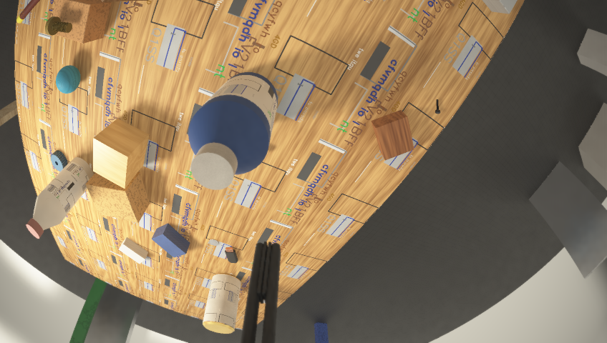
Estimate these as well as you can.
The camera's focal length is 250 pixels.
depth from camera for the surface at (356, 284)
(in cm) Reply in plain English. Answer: The surface at (356, 284) has a depth from the camera of 179.6 cm.
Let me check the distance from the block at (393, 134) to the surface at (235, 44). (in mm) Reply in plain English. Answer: The estimated distance from the surface at (235, 44) to the block at (393, 134) is 206 mm.
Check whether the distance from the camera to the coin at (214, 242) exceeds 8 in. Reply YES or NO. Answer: YES
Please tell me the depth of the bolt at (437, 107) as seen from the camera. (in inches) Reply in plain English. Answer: The range from the camera to the bolt at (437, 107) is 10.7 in.
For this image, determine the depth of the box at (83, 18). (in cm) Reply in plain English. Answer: The box at (83, 18) lies at roughly 15.5 cm from the camera.
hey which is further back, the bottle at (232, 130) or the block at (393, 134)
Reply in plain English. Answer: From the camera's viewpoint, the farther of the bottle at (232, 130) and the block at (393, 134) is the block.
